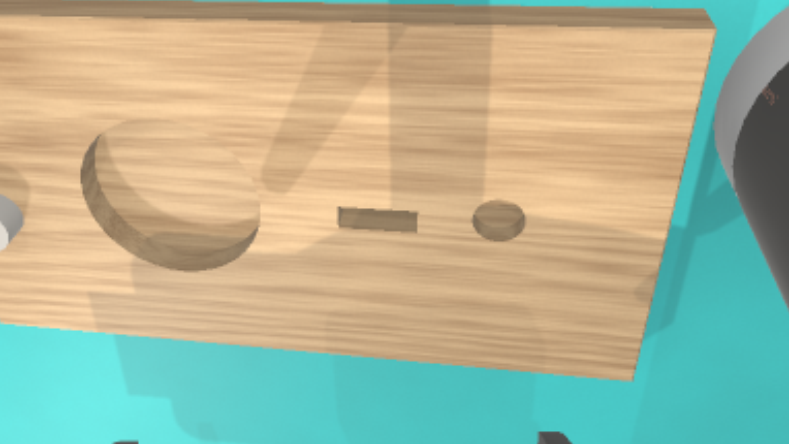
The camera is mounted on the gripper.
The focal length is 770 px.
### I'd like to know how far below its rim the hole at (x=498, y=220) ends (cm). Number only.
0.5

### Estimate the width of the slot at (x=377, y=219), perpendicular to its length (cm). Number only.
0.6

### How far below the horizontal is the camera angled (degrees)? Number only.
52

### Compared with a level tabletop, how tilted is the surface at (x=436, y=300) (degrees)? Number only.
0

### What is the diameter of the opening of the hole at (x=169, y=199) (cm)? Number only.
4.2

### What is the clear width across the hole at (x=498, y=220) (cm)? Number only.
1.1

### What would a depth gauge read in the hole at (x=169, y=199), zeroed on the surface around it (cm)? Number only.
0.8

